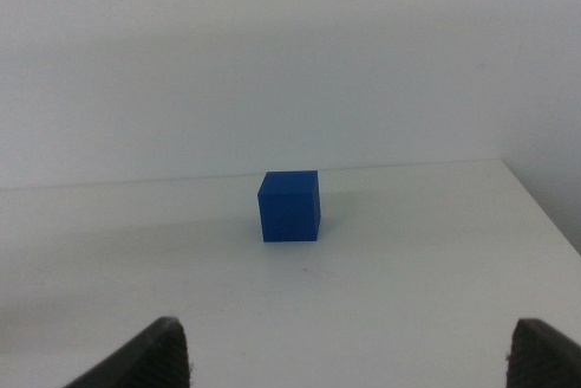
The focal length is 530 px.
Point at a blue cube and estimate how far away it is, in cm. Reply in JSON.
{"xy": [288, 193], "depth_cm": 46.8}
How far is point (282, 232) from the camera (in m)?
0.492
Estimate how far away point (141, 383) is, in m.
0.091
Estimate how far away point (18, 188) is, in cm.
67.5
